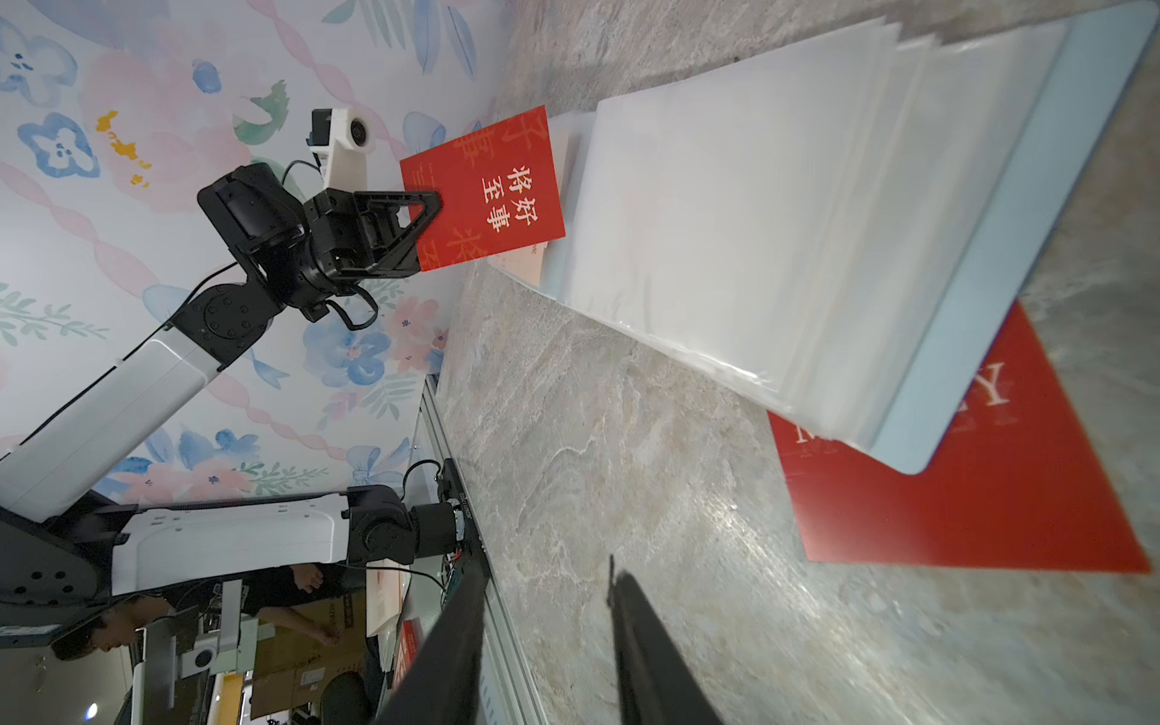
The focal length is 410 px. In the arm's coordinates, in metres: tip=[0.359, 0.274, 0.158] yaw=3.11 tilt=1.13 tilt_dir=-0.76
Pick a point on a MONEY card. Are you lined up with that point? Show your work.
MONEY card: pixel (974, 502)
Going straight down, the gripper lands at: (849, 528)
Error right in the picture ≈ 0.040 m
Error up in the picture ≈ 0.014 m
Picture right, in the arm's axes = (cos(yaw), sin(yaw)) = (cos(3.11), sin(3.11)) = (-1.000, 0.032)
Picture up, in the arm's axes = (-sin(yaw), cos(yaw)) = (-0.032, -1.000)
Move = error right * picture right + error up * picture up = 0.040 * (-1.000, 0.032) + 0.014 * (-0.032, -1.000) = (-0.040, -0.013) m
Goal = tip + move = (0.359, 0.274) + (-0.040, -0.013) = (0.319, 0.261) m
Length of the move = sqrt((-0.040)^2 + (-0.013)^2) = 0.042 m
Lined up (within 0.02 m)? 0.042 >= 0.02, so no
